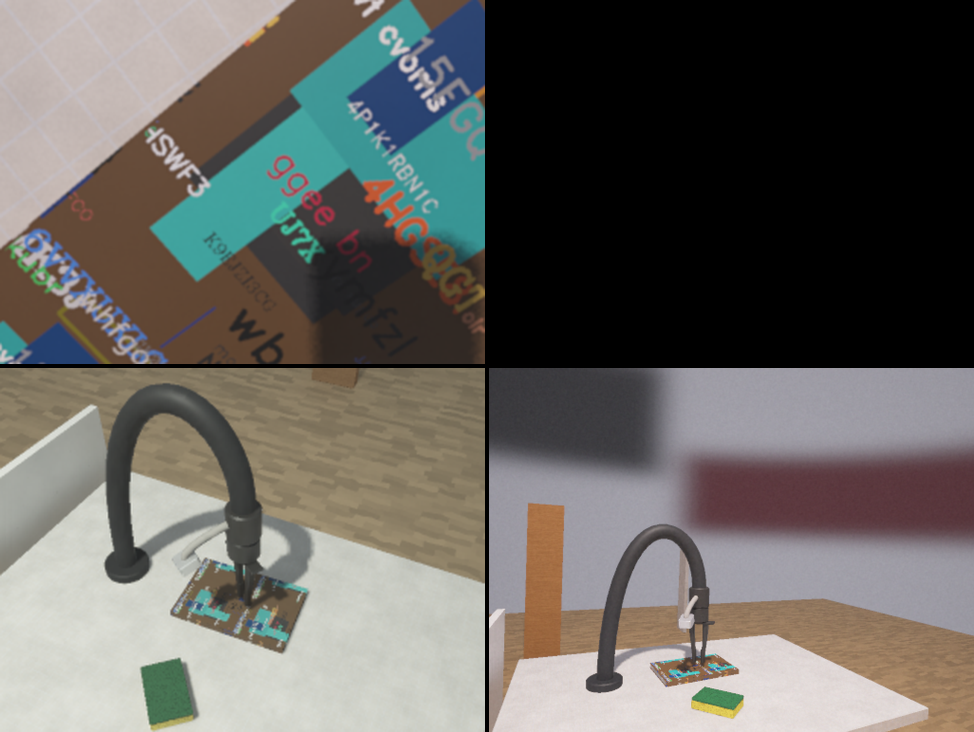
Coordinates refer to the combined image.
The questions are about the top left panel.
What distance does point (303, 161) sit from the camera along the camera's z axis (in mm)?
146

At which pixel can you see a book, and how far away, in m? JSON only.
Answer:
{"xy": [343, 277], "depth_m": 0.153}

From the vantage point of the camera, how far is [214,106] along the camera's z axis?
0.145 metres

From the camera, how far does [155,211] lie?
15.2cm

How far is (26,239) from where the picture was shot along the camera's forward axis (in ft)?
0.509

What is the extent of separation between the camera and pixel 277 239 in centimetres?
15.1

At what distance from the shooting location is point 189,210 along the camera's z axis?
0.495 ft

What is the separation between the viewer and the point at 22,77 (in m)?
0.159
